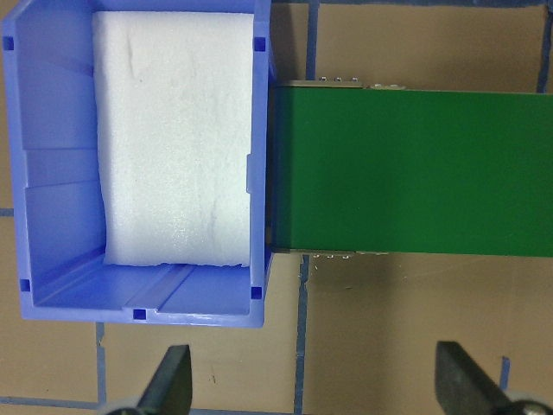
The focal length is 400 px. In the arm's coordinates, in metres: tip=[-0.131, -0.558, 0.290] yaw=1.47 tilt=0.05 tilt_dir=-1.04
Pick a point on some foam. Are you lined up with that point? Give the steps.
Foam: pixel (174, 71)
Going straight down, the gripper lands at: (301, 239)
Gap right in the picture ~ -0.125 m
Gap up in the picture ~ 0.162 m
Picture right, in the arm's axes = (cos(yaw), sin(yaw)) = (cos(1.47), sin(1.47)) = (0.101, 0.995)
Picture up, in the arm's axes = (-sin(yaw), cos(yaw)) = (-0.995, 0.101)
Move = gap right * picture right + gap up * picture up = -0.125 * (0.101, 0.995) + 0.162 * (-0.995, 0.101) = (-0.174, -0.108) m
New position = tip + move = (-0.131, -0.558) + (-0.174, -0.108) = (-0.305, -0.666) m
Length of the move = sqrt((-0.174)**2 + (-0.108)**2) = 0.205 m
Lined up (within 0.02 m)? 0.205 >= 0.02, so no
